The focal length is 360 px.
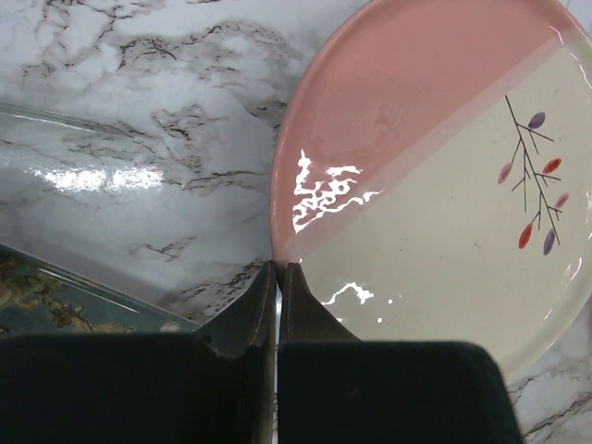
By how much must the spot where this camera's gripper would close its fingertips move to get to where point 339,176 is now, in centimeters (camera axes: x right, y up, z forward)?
(2.5, 4.2, 1.9)

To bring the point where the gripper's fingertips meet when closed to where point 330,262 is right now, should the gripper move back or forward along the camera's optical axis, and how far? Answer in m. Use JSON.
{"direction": "forward", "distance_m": 0.025}

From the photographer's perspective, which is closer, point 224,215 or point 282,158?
point 282,158

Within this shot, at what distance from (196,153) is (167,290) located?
0.074 m

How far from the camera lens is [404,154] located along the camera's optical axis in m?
0.175

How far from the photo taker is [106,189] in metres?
0.175

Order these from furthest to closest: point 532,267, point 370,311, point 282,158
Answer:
point 532,267
point 370,311
point 282,158

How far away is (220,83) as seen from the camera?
181 millimetres

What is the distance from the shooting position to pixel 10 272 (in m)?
0.165

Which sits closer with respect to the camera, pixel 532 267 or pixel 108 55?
pixel 108 55

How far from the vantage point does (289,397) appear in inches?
1.21

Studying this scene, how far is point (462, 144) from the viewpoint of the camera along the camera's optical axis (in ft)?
0.596

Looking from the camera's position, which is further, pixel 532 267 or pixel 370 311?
pixel 532 267

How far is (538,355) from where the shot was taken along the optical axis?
22.0 centimetres

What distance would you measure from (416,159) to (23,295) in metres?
0.198

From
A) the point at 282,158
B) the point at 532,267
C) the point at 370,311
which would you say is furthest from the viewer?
the point at 532,267

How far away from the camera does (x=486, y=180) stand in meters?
0.189

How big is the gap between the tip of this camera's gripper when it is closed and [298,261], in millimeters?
21

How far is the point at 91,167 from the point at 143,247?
1.79 inches

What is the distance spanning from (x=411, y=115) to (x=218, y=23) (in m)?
0.104

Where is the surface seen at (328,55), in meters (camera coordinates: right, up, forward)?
(0.013, 0.073, 0.155)

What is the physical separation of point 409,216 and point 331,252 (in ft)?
0.144

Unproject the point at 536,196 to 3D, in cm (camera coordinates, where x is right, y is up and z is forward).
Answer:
(13.3, 1.7, 20.0)

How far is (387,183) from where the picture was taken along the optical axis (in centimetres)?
17.5

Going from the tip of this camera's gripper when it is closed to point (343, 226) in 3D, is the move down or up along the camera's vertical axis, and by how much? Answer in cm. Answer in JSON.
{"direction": "up", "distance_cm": 1.9}

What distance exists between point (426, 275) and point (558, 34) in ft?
0.464

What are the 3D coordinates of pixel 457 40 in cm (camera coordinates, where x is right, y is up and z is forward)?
(7.5, 8.8, 17.0)
